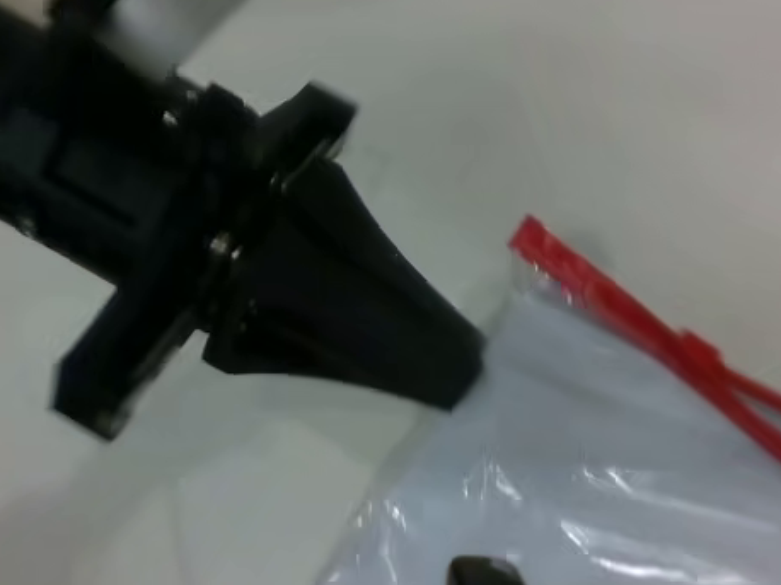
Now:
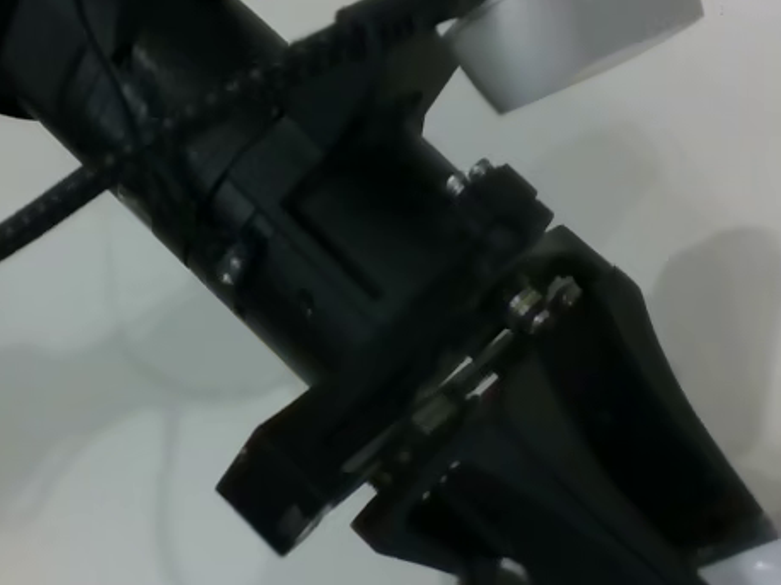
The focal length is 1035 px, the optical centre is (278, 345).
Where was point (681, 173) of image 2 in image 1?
[509, 186]
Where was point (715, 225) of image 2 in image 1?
[546, 214]
